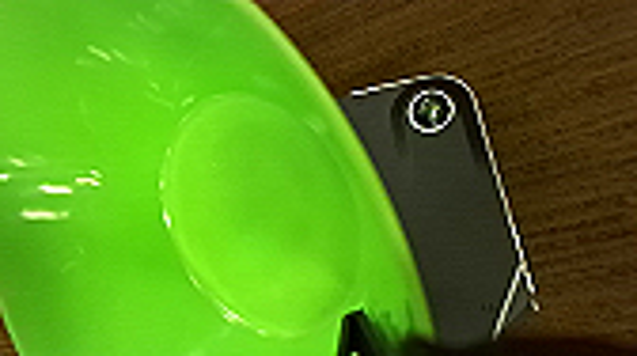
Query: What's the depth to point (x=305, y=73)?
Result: around 100 millimeters
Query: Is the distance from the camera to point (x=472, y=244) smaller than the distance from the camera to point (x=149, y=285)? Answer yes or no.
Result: no
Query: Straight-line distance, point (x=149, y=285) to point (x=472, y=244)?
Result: around 336 millimeters
